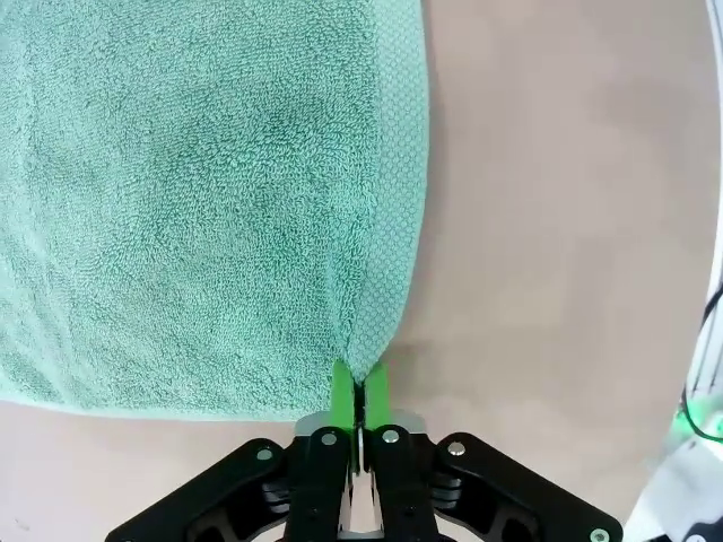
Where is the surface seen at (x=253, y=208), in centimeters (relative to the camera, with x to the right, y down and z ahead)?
(-3.8, -2.6, 14.3)

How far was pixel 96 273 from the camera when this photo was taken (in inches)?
5.94

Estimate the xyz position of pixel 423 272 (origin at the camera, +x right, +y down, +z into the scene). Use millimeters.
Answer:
(24, -2, 152)

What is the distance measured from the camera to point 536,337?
158mm

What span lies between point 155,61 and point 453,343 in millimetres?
163

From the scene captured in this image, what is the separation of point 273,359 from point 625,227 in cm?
15.5

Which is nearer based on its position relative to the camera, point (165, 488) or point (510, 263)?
point (510, 263)

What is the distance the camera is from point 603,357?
160 millimetres

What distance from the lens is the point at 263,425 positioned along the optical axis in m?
0.174

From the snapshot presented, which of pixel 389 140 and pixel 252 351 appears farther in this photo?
pixel 252 351

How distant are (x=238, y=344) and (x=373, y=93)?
0.361 feet

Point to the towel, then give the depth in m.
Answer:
(193, 192), 0.142 m

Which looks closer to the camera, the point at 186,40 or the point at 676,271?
the point at 186,40

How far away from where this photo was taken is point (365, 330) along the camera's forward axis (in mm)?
150

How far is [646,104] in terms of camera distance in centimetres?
12.8

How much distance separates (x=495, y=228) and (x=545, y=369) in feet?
0.220

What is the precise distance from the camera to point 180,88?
0.131 m

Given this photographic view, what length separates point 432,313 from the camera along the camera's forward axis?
15.7 centimetres
